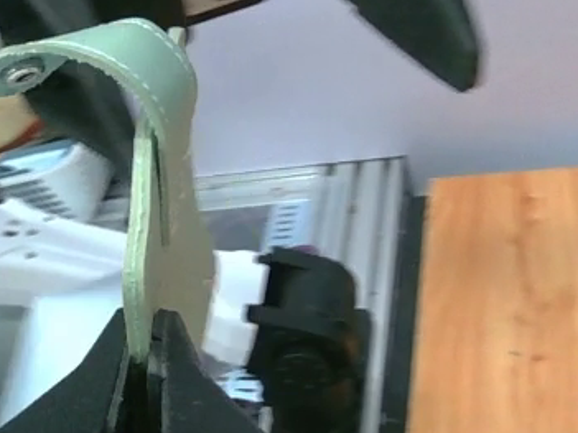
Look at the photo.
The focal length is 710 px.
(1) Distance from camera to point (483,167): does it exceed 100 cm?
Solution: no
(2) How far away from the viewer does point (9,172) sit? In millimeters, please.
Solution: 740 mm
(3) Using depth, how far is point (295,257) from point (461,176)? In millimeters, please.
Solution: 336 mm
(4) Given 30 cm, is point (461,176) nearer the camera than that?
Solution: no
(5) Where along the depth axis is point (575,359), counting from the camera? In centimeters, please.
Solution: 54.3 cm
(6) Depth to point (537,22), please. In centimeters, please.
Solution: 63.8 cm
